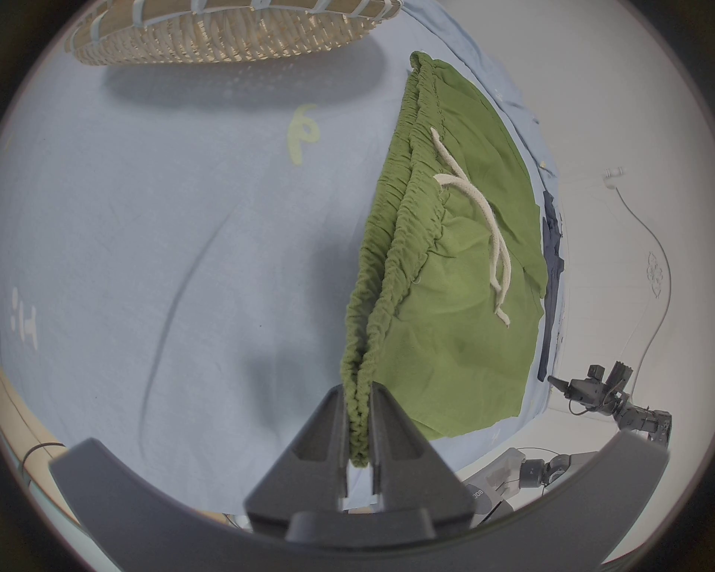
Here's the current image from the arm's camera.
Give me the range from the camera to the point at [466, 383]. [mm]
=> 135 mm.
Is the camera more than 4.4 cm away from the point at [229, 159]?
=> Yes.
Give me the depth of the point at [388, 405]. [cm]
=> 7.1 cm.
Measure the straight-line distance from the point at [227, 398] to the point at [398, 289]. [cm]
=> 10.8 cm.
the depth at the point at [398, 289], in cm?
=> 9.5 cm.
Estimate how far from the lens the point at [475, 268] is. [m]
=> 0.118 m.
